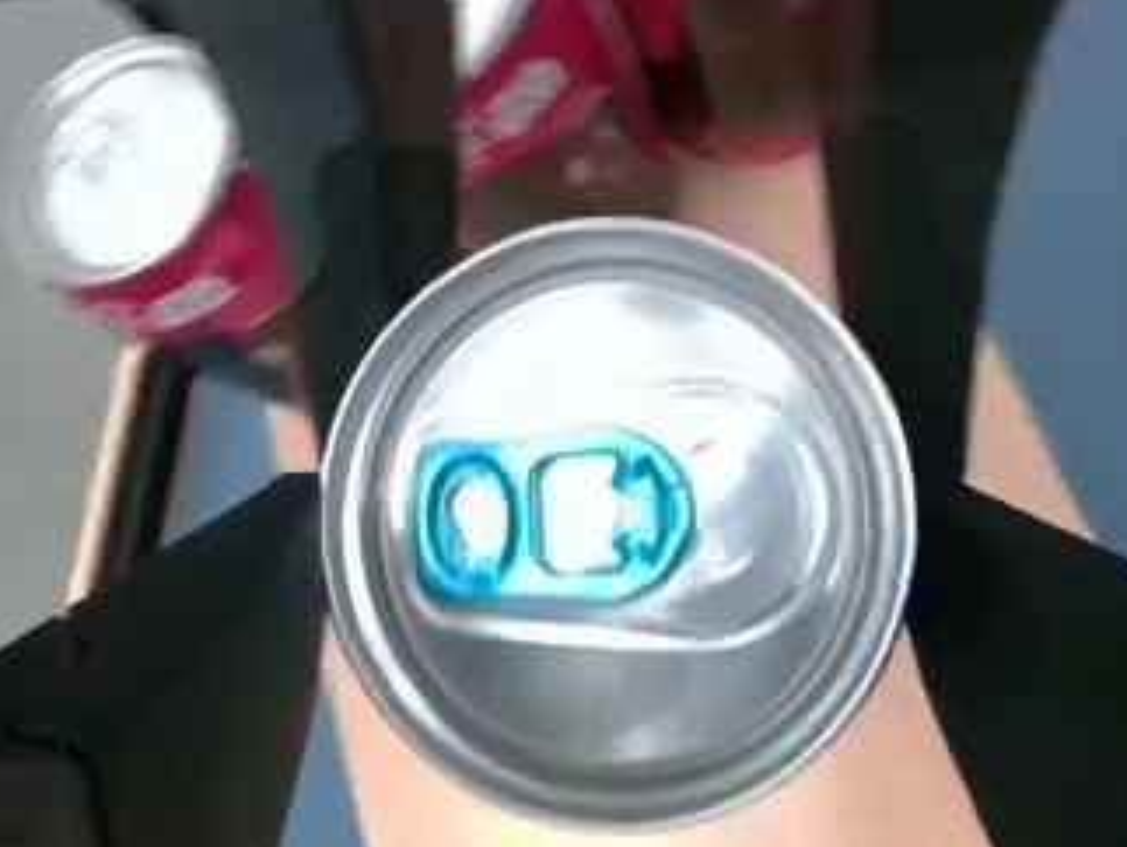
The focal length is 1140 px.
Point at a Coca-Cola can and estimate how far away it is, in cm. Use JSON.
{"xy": [558, 141], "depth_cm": 23.3}
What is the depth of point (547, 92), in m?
0.22
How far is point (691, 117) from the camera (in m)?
0.29
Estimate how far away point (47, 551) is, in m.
1.51
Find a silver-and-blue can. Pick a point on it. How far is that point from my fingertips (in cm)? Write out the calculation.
Where the fingertips would meet: at (617, 528), depth ≈ 11.0 cm
Silver-and-blue can: at (621, 474), depth ≈ 10.0 cm
Forward = object depth - fingertip depth = 10.0 - 11.0 = -1.0 cm
Right of the fingertips ≈ -0.1 cm
Down from the fingertips ≈ -0.6 cm
Straight-line distance = sqrt(forward^2 + right^2 + down^2) = sqrt((-1.0)^2 + (-0.1)^2 + (-0.6)^2) = 1.2 cm
